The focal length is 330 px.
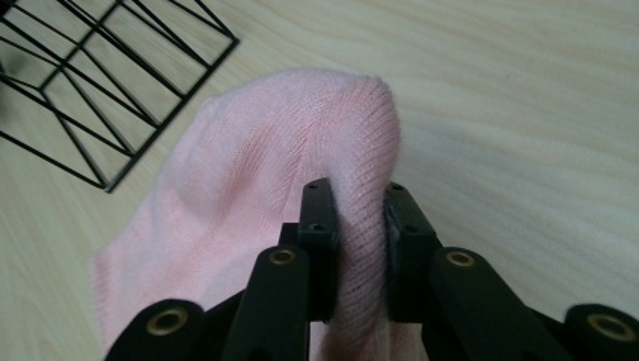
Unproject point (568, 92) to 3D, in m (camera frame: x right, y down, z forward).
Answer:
(0.126, -0.045, 0.164)

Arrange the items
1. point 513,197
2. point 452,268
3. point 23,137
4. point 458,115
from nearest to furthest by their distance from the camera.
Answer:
1. point 452,268
2. point 513,197
3. point 458,115
4. point 23,137

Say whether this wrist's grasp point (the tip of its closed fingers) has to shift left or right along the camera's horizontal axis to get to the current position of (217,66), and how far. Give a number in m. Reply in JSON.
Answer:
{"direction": "left", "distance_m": 0.090}

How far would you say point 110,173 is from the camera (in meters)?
0.264

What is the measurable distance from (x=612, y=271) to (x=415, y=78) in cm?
13.3

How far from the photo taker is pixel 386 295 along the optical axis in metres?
0.082

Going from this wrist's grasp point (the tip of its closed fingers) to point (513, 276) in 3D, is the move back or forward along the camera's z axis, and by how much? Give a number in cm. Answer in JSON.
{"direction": "forward", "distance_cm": 3.4}

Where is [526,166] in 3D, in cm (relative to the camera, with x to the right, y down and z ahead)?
(10.2, -0.7, 16.0)

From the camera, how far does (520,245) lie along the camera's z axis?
5.89 inches

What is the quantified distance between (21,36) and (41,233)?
0.297 metres

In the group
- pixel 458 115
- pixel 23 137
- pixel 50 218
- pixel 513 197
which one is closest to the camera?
pixel 513 197

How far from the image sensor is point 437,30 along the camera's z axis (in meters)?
0.202

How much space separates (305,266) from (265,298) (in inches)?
0.46

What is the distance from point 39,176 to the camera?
0.298 metres

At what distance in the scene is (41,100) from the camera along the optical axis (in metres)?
0.331

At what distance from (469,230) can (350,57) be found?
0.134 meters

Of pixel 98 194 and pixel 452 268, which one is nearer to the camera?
pixel 452 268

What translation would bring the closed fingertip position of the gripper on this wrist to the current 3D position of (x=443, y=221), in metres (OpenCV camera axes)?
(0.054, 0.014, 0.052)

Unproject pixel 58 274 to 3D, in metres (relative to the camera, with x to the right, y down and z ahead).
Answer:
(-0.199, 0.072, 0.247)

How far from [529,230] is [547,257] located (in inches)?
0.53

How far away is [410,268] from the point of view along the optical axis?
0.245 ft

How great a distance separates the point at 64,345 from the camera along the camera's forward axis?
0.222 m

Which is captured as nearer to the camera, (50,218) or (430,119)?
(430,119)

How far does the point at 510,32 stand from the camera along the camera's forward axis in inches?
7.31

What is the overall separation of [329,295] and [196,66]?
0.251m

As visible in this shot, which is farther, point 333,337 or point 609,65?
point 609,65

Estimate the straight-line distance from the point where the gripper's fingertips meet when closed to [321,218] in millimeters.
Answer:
33
